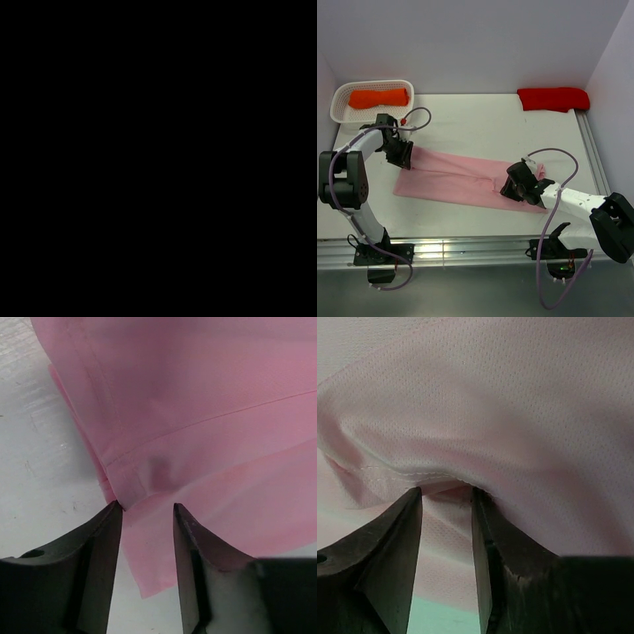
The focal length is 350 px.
Operator check: the pink cloth at pixel (x=522, y=359) left or right of TCP?
Pretty sure it's right.
what's the forward distance to the pink cloth at pixel (x=522, y=359) from the fingertips along the tool axis
Report lengths in cm.
1.9 cm from the fingertips.
